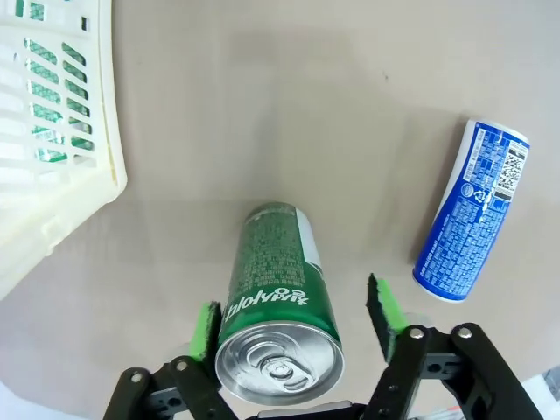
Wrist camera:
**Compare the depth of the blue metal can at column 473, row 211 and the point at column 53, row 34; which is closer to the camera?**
The point at column 53, row 34 is the nearer one.

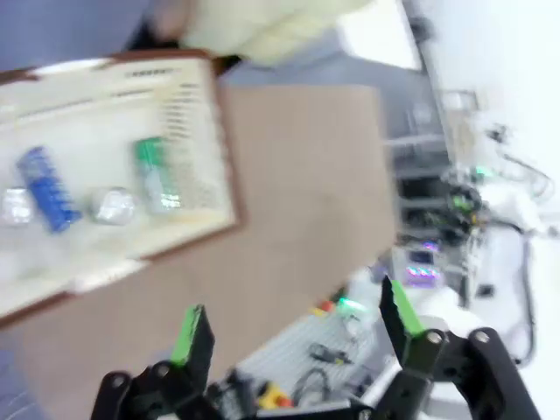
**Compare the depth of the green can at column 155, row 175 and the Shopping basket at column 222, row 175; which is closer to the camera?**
The Shopping basket is the nearer one.

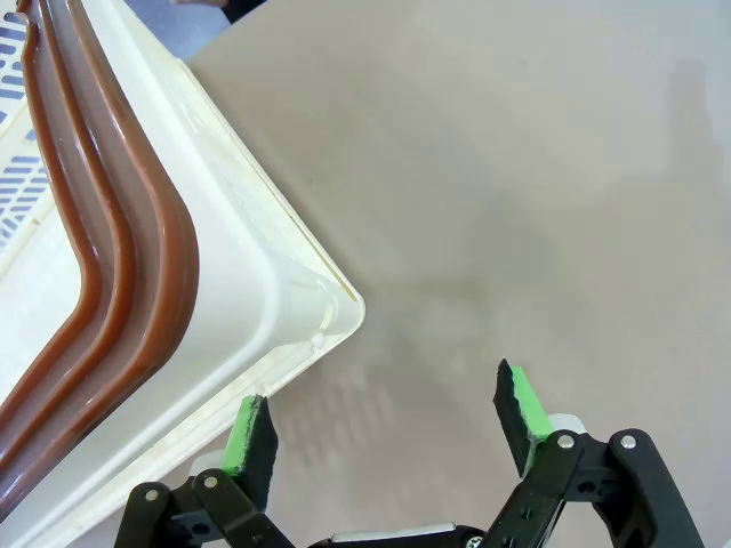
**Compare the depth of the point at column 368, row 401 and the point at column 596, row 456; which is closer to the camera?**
The point at column 596, row 456 is the nearer one.

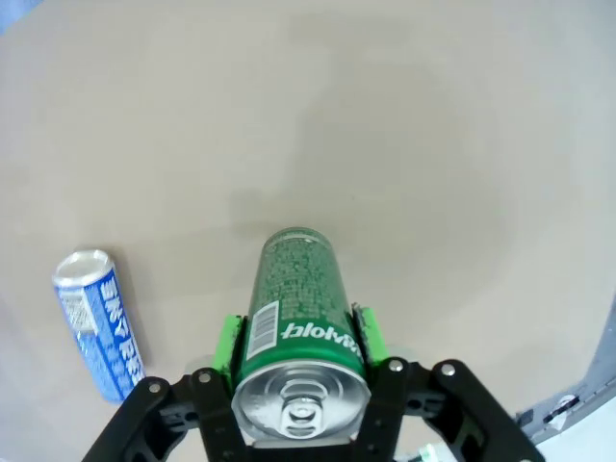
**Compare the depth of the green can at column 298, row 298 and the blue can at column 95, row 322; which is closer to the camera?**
The green can is the nearer one.

